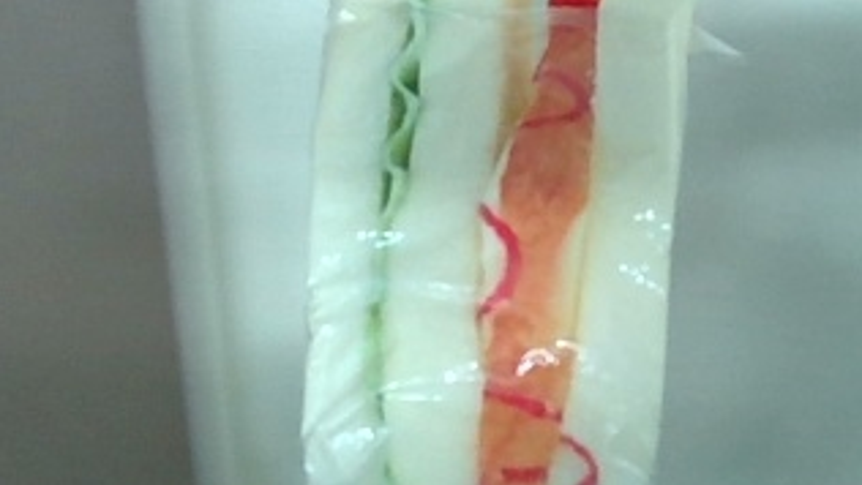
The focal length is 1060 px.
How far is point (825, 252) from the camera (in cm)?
23.7
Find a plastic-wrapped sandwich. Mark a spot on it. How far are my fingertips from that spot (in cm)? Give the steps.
Where the fingertips would meet: pixel (490, 481), depth ≈ 16.3 cm
Plastic-wrapped sandwich: pixel (497, 134), depth ≈ 11.4 cm
Ahead = object depth - fingertip depth = 11.4 - 16.3 = -4.9 cm
Right of the fingertips ≈ 0.4 cm
Down from the fingertips ≈ -5.3 cm
Total distance = sqrt(ahead^2 + right^2 + down^2) = sqrt((-4.9)^2 + 0.4^2 + (-5.3)^2) = 7.2 cm
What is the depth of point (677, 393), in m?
0.246
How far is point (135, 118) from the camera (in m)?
0.234
